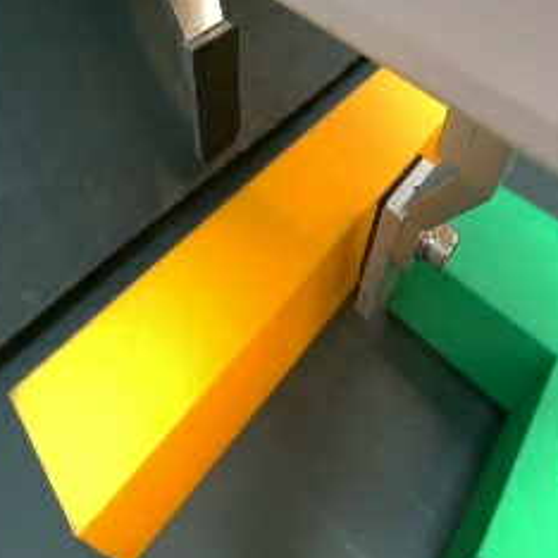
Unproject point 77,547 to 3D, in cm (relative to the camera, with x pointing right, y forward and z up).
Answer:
(-6.1, 11.0, -6.1)

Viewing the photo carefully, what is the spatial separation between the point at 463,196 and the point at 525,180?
13.3cm

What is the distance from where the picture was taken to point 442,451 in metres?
0.127

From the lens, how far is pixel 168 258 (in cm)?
11.7

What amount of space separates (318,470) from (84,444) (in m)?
0.072

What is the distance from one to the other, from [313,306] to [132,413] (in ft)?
0.214

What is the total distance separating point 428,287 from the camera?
0.135 metres

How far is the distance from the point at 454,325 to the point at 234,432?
0.082m

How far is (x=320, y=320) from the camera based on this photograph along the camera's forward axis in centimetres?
14.4

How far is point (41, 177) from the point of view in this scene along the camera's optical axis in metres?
0.140

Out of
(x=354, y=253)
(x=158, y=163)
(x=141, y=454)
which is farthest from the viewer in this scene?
(x=158, y=163)

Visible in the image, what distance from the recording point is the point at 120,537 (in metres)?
0.094

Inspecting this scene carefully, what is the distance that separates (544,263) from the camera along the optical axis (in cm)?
12.8

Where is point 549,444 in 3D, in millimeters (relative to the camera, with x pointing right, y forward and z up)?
(70, 98, -32)

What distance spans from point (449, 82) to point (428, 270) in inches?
3.17

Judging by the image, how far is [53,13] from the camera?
0.142 metres

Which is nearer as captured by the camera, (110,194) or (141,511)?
(141,511)

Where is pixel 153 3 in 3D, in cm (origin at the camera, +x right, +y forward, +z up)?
(-5.6, 16.5, 9.3)

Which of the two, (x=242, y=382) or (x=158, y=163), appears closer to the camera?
(x=242, y=382)

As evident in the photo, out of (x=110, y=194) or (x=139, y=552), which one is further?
(x=110, y=194)

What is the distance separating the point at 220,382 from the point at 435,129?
11.7 centimetres

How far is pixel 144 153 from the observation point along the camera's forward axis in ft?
0.533

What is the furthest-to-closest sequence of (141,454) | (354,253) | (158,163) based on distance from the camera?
1. (158,163)
2. (354,253)
3. (141,454)
